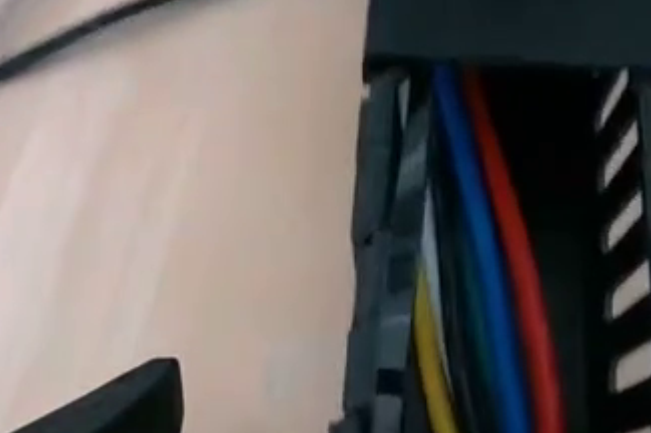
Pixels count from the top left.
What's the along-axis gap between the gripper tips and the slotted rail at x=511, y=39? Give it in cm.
2.0
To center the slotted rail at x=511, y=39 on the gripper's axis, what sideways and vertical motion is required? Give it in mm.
right 14, up 57
